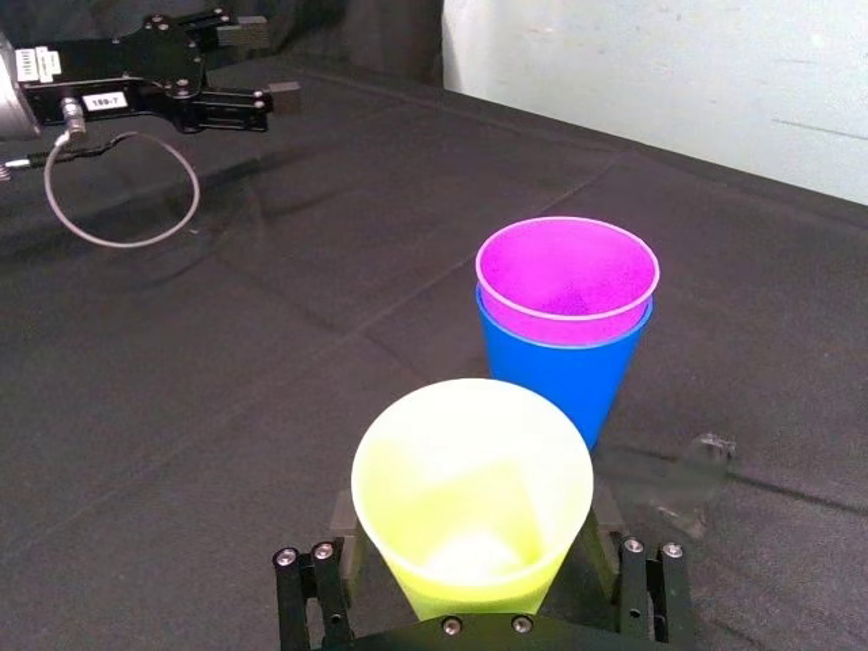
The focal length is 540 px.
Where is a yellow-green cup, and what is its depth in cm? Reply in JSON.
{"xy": [475, 475], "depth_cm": 17.7}
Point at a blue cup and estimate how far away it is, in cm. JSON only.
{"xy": [579, 379], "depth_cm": 18.9}
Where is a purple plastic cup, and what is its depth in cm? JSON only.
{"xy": [564, 281], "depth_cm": 22.8}
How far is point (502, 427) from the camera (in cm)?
16.9
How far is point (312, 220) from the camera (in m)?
0.414
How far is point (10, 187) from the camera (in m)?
0.486
